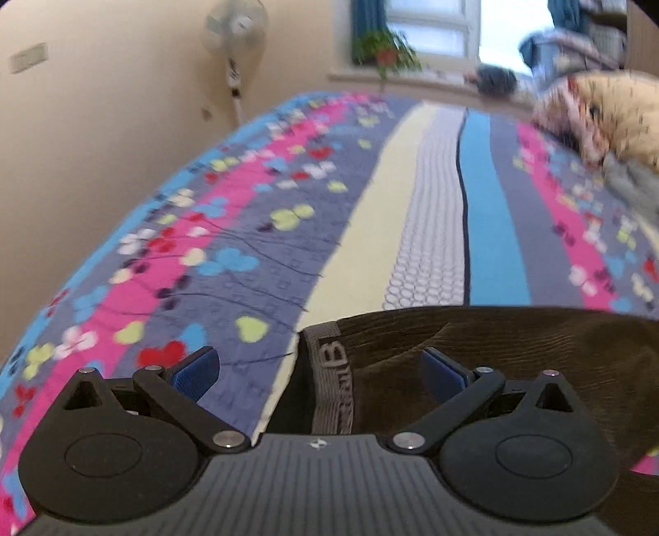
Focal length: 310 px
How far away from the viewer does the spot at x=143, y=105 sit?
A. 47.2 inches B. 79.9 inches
A
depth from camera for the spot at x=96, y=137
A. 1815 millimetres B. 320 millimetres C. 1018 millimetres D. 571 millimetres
C
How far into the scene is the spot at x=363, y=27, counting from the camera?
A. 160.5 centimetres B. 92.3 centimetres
A
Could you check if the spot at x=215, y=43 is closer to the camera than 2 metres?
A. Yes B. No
A
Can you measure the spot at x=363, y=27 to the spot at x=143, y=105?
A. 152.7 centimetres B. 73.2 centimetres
A
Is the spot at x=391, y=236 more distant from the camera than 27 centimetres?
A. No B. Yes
B
